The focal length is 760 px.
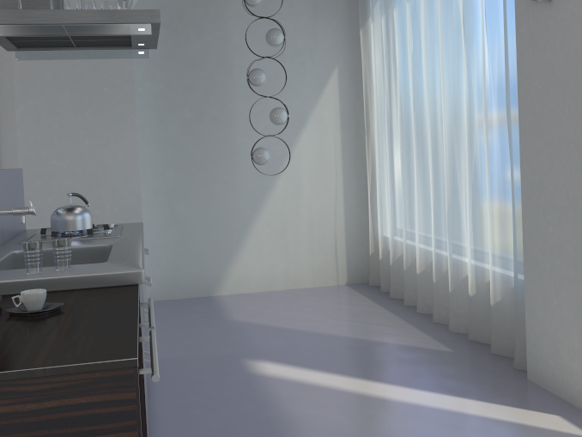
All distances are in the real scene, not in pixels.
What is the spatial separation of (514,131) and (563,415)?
1.57 metres

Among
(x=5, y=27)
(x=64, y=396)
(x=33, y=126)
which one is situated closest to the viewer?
(x=64, y=396)

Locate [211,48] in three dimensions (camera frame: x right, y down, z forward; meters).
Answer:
(-0.74, -1.59, 7.08)

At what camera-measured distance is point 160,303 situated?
7.03 meters

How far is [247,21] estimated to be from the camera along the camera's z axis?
7126 millimetres

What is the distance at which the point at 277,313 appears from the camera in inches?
249

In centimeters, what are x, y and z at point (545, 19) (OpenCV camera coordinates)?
(129, -101, 378)

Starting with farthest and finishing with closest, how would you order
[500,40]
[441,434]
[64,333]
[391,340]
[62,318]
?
[391,340] > [500,40] > [441,434] > [62,318] > [64,333]

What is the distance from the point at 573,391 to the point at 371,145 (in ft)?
12.1

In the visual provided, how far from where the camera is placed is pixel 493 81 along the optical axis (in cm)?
452

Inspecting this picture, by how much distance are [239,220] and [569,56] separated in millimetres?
4172

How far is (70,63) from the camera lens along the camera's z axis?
603 centimetres

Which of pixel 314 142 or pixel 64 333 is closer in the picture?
pixel 64 333

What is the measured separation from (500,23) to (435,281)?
2.00 meters

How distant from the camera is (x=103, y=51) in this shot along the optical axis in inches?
190

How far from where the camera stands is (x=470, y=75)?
483 cm

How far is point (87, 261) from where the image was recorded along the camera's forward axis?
384 centimetres

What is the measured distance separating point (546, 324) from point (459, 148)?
5.11 ft

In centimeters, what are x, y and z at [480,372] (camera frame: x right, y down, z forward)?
(110, 89, 443)

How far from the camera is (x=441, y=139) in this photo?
215 inches

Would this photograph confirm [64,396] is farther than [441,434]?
No

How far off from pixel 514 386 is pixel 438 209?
1.72m

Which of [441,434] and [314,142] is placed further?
[314,142]
